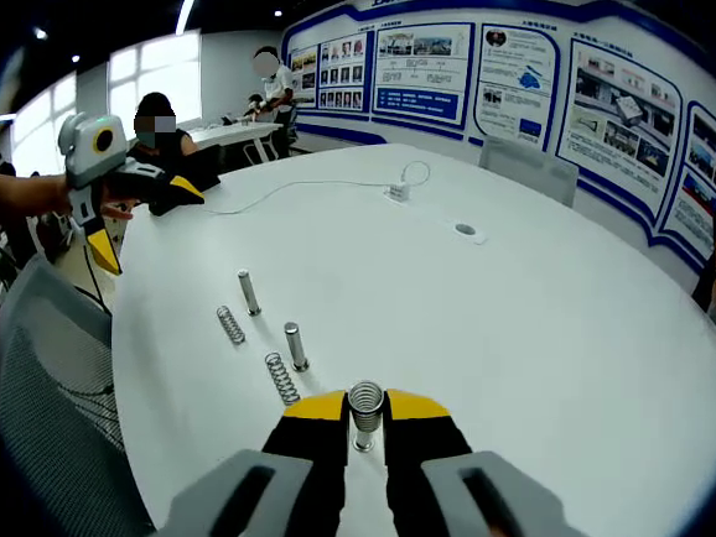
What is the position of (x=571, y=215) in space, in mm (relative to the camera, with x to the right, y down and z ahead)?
(695, -174, 629)

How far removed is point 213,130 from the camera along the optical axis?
221.4 cm

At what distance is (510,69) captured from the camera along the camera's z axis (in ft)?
4.311

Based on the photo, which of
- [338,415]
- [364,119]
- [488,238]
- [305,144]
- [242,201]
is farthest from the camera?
[305,144]

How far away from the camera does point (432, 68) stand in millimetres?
1819

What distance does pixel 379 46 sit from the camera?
2.087 meters

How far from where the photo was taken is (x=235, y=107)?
11.673 feet

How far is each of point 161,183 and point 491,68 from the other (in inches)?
91.68

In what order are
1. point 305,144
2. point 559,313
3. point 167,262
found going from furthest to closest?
point 305,144 > point 167,262 > point 559,313

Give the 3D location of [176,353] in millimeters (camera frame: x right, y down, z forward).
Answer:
(-199, 92, 224)

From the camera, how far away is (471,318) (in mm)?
284

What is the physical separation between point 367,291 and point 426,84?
2499 mm

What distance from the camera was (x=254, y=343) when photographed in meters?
0.248

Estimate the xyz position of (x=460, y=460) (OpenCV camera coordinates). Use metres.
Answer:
(0.026, 0.049, 0.050)

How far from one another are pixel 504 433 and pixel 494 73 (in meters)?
2.335

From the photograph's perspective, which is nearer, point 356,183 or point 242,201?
point 242,201

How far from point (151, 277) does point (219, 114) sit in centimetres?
460.5

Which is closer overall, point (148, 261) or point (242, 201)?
point (148, 261)

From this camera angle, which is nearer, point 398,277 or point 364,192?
point 398,277

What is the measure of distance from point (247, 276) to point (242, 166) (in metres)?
2.391

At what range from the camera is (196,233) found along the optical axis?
429 millimetres

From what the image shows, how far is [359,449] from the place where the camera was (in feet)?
0.550

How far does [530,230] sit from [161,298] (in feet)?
2.307
